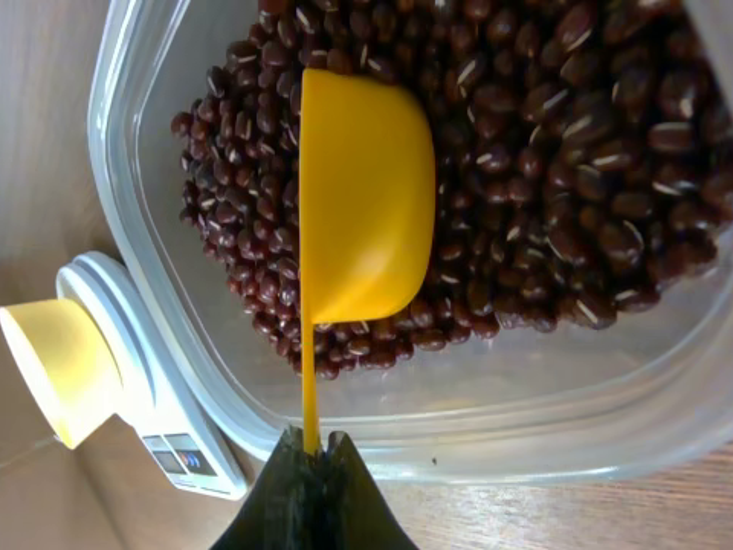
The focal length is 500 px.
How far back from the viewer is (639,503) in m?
0.153

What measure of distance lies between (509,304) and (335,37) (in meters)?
0.069

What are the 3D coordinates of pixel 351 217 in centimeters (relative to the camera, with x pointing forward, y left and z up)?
(10.0, 0.3, 1.1)

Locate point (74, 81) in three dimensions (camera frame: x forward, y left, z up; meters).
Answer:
(0.317, 0.198, 0.131)

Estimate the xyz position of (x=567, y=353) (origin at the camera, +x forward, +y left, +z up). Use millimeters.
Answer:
(150, -58, -23)

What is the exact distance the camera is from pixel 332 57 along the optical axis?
0.107 meters

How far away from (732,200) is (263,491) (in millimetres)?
76

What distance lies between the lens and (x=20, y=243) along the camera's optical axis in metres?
0.621

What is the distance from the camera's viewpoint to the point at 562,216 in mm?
92

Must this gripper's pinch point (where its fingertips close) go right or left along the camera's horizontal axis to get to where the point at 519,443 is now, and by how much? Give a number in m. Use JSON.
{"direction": "right", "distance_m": 0.032}

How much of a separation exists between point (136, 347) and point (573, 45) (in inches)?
13.21

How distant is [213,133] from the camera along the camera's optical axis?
13.8 cm

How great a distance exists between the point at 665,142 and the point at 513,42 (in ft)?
0.104

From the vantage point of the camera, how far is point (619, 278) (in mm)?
88

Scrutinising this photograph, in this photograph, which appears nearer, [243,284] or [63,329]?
[243,284]

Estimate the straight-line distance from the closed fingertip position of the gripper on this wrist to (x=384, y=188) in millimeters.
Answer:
54

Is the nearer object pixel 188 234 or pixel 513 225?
pixel 513 225

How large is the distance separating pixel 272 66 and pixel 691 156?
0.290 feet

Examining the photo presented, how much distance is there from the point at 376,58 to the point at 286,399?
9.8cm

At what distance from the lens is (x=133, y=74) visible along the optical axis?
4.62 inches

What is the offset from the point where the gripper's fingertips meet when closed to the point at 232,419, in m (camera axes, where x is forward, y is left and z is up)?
(0.050, 0.031, -0.008)

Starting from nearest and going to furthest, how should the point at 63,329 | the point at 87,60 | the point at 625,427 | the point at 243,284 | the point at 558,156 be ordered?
the point at 625,427 → the point at 558,156 → the point at 243,284 → the point at 87,60 → the point at 63,329

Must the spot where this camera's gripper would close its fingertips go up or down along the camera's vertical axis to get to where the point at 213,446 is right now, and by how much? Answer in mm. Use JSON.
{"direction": "down", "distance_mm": 89}

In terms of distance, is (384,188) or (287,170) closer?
(384,188)

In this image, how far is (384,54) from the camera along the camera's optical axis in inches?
4.12

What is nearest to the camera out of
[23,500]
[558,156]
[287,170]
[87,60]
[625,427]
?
[625,427]

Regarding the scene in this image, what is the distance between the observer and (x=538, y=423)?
0.076m
